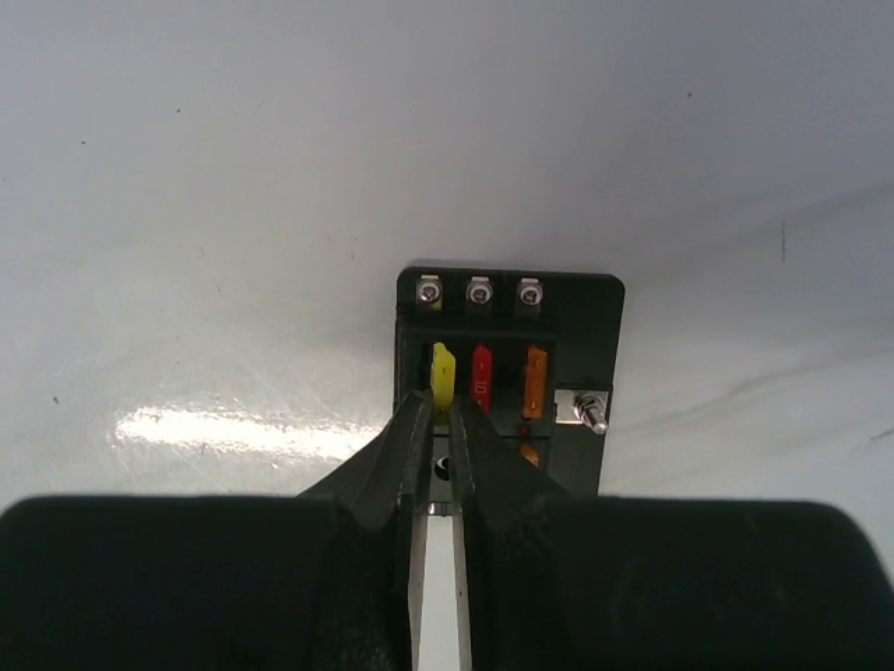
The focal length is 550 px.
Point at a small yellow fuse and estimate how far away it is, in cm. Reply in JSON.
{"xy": [442, 359], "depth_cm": 14.4}
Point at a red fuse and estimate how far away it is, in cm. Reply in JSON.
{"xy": [482, 359], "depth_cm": 15.7}
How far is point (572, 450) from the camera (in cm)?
18.1
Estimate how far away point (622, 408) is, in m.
0.185
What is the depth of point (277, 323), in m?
0.173
